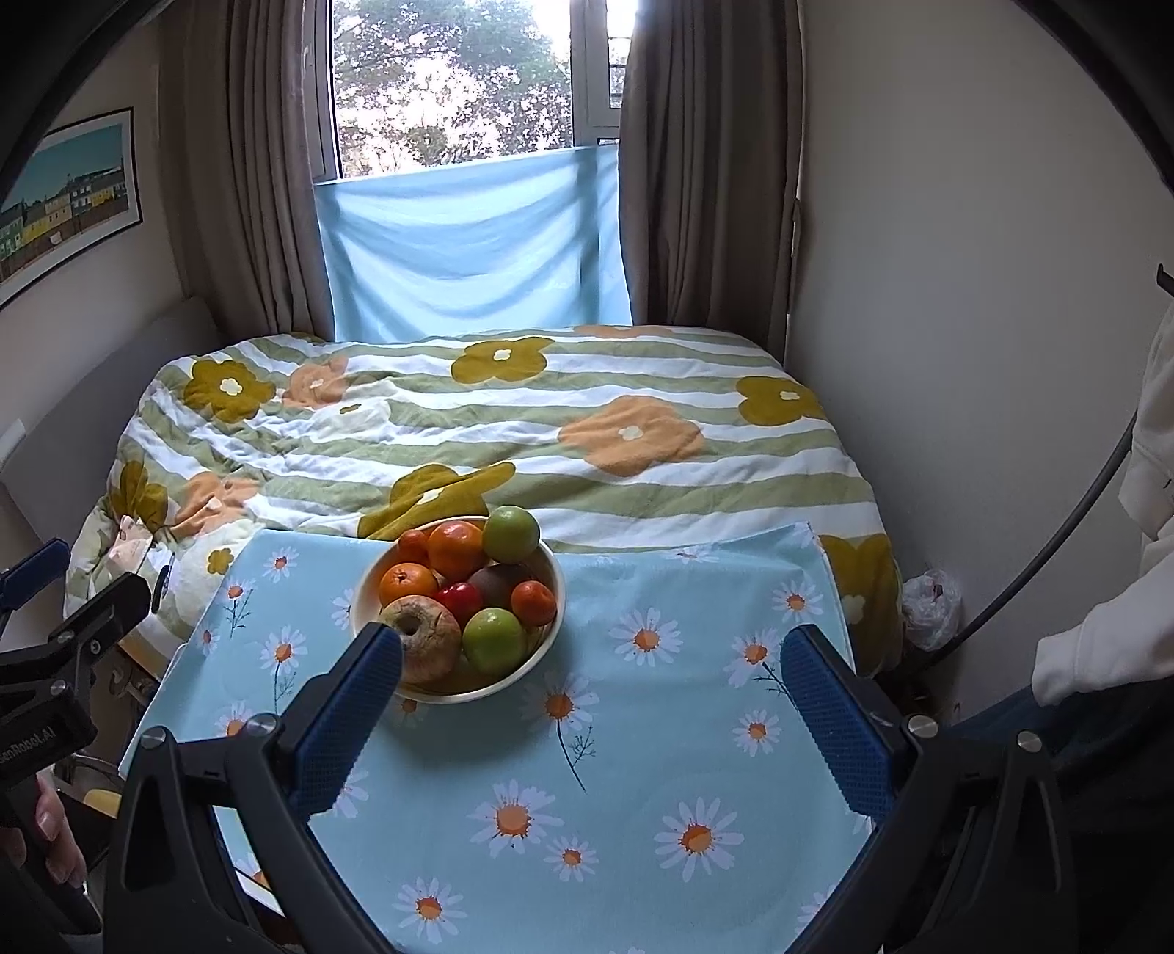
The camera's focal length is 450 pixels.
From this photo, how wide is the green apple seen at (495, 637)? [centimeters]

5.1 centimetres

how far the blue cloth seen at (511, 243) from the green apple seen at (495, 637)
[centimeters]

144.7 centimetres

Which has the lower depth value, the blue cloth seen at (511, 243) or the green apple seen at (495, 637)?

the green apple

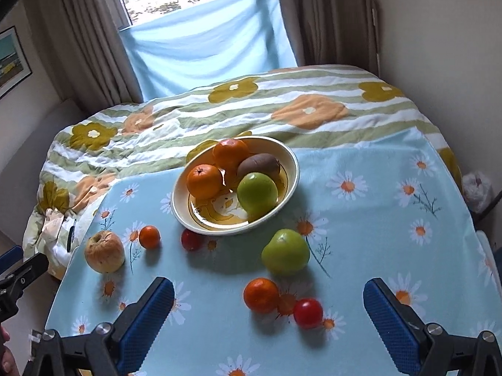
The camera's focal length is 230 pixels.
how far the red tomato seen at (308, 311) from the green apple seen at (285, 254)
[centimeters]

6.3 centimetres

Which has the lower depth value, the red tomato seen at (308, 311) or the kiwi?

the red tomato

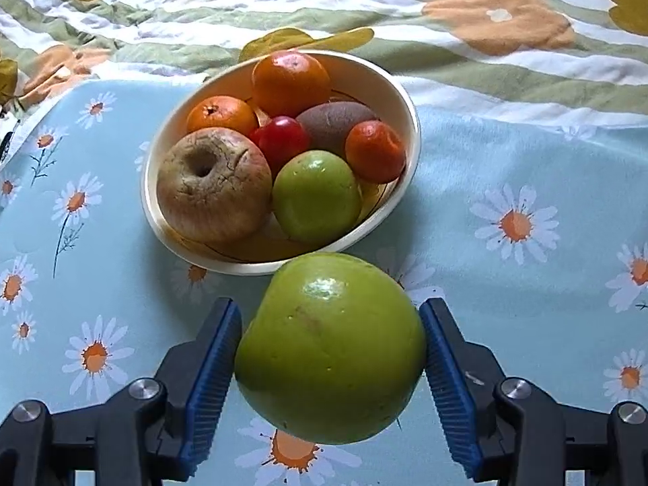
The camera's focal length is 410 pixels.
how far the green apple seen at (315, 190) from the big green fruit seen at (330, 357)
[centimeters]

14.5 centimetres

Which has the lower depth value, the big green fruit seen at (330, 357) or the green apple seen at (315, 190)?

the big green fruit

